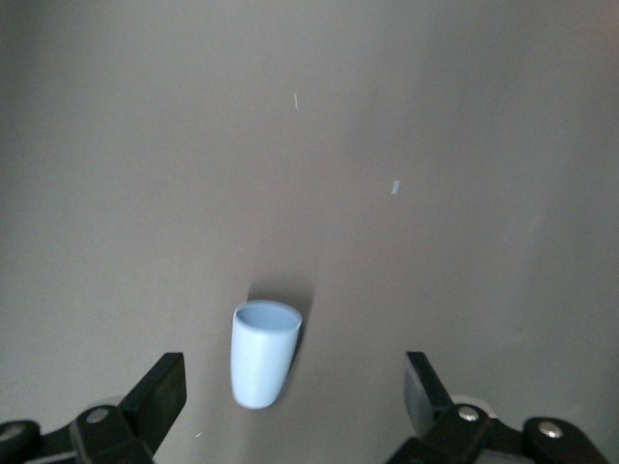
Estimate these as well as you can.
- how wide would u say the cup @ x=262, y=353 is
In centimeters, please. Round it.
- That'd be about 8 cm.
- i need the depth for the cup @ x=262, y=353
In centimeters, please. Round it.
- That's 42 cm.
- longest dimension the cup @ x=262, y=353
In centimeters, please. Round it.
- Around 14 cm long.
